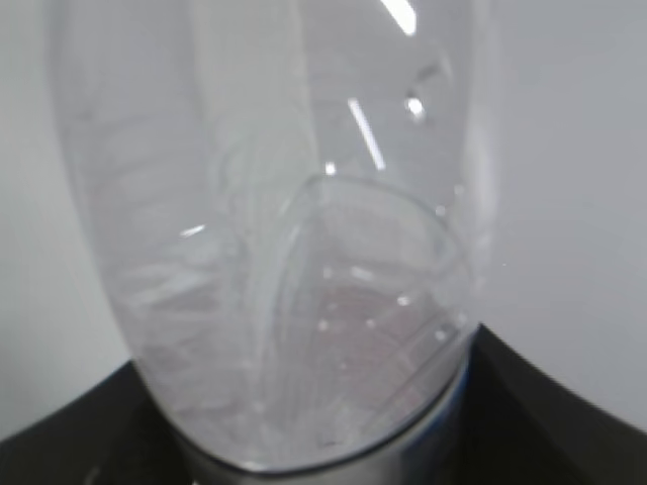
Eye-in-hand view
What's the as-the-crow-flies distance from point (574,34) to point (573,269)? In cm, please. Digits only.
12
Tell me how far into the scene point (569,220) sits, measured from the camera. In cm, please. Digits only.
26
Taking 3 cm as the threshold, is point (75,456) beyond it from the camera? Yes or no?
Yes
